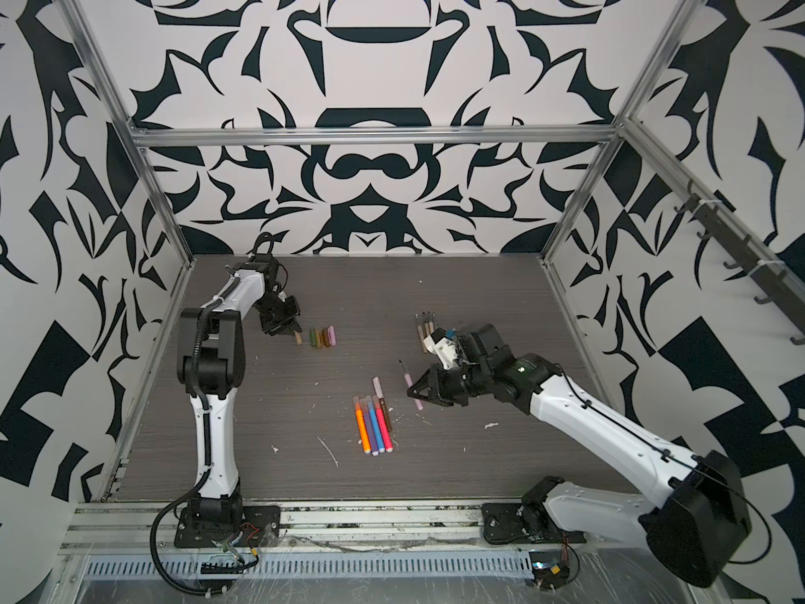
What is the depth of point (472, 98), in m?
0.900
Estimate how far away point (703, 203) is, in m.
0.694
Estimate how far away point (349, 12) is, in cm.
77.0
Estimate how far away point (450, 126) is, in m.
0.956
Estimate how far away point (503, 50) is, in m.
0.823
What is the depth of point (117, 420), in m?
0.924
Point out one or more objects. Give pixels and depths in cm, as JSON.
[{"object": "aluminium frame crossbar", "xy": [303, 135], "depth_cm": 97.2}, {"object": "white slotted cable duct", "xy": [468, 564], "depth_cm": 71.3}, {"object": "grey hook rack", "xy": [767, 275], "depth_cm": 59.6}]
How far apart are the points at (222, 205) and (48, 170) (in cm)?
45.9
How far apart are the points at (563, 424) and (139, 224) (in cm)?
107.1
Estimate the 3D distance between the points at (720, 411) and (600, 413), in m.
0.401
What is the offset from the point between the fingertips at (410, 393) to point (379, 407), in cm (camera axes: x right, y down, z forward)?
-5.5, 6.6, 12.6
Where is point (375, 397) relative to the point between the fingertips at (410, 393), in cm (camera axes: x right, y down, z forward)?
-6.2, 4.6, 14.5
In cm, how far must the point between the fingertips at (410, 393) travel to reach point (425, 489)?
21.0
